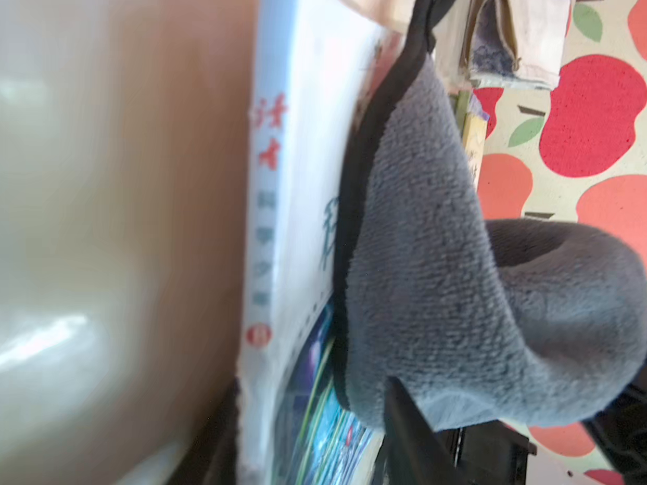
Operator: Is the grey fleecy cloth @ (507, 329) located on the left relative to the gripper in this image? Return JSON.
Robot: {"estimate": false}
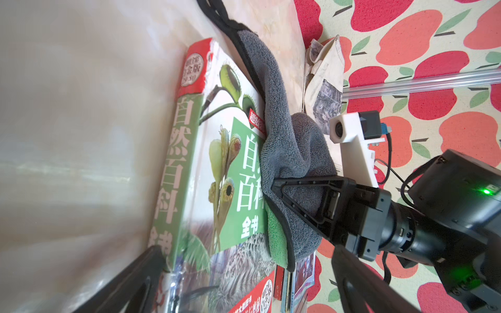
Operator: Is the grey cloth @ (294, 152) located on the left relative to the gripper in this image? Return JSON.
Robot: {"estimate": false}
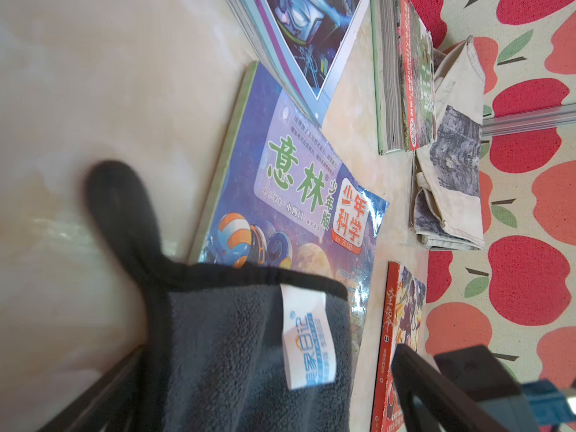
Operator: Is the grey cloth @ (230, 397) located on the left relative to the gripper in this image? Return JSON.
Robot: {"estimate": true}
